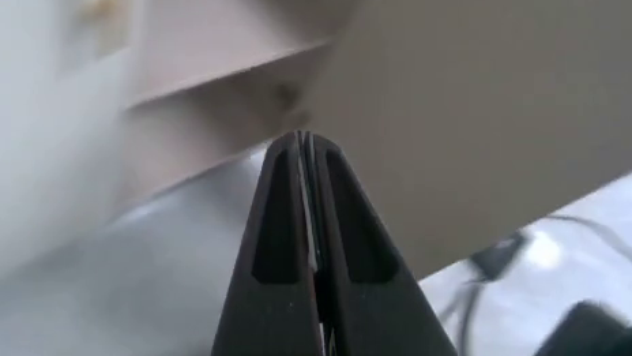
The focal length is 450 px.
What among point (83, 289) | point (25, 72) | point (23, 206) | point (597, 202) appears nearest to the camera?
point (25, 72)

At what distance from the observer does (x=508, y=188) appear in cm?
67.8

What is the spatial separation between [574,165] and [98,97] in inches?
22.57

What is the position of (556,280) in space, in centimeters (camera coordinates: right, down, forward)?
(65.3, 27.9, 128.9)

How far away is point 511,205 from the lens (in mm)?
689

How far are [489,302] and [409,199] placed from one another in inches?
19.82

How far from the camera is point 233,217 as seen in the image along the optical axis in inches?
36.80

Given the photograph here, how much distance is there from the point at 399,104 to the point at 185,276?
0.500 m

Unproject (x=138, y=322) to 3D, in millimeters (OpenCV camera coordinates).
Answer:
(-313, 254, 756)

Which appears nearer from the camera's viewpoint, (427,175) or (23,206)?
(23,206)

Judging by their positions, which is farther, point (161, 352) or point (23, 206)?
point (161, 352)

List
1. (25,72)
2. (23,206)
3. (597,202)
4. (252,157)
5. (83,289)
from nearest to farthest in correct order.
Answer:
(25,72) < (23,206) < (83,289) < (252,157) < (597,202)

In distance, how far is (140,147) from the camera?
772 millimetres

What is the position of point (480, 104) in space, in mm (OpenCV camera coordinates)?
(223, -101, 634)

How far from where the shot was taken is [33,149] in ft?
1.385

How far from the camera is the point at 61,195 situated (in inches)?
21.39

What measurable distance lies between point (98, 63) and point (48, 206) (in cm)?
25.7

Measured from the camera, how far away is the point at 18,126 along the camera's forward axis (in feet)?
1.249

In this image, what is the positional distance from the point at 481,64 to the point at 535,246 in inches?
34.29

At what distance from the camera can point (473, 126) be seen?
0.655 m

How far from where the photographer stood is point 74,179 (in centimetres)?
53.2

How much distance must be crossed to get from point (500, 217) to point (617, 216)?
3.684 feet

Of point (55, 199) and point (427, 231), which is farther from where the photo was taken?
point (427, 231)
